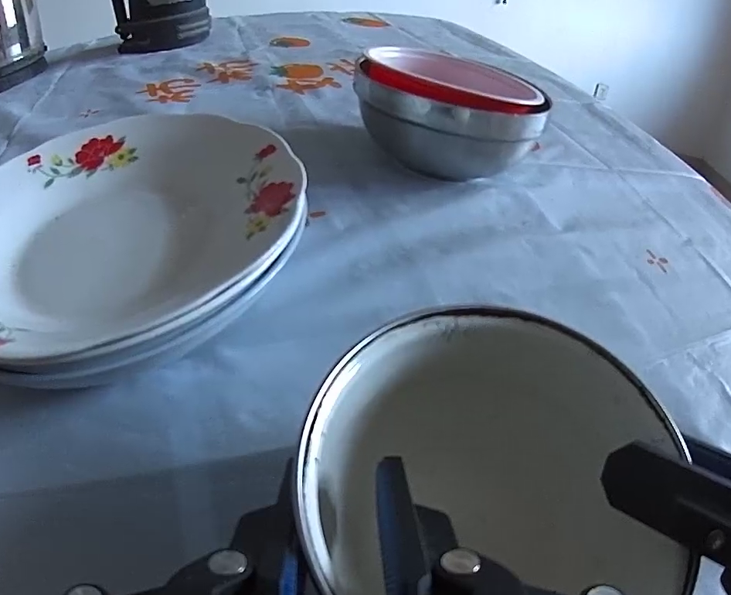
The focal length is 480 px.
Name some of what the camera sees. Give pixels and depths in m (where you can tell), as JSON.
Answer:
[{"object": "red bowl", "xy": [456, 83]}, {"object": "white enamel bowl", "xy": [514, 435], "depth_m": 0.130}]

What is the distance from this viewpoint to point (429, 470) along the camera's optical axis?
125 millimetres

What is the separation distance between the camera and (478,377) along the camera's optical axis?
0.438 feet

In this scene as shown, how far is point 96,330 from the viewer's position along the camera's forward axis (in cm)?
15.0

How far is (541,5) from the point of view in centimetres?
185.3

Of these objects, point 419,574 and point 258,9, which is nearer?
point 419,574

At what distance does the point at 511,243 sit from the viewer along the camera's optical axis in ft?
0.811

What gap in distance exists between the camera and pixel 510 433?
130 millimetres

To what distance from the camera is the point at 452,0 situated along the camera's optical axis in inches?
69.76

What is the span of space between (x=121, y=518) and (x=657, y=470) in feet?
0.499

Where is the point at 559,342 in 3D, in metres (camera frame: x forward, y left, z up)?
(0.130, -0.057, -0.012)

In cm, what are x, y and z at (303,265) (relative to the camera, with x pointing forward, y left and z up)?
(21.4, 2.8, 1.5)

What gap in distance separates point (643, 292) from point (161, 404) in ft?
0.813

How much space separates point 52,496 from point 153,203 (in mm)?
145

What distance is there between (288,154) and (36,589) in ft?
0.636

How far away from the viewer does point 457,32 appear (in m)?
0.733

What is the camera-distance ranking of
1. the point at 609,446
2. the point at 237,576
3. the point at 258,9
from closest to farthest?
1. the point at 237,576
2. the point at 609,446
3. the point at 258,9

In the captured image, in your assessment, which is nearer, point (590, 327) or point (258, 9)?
point (590, 327)
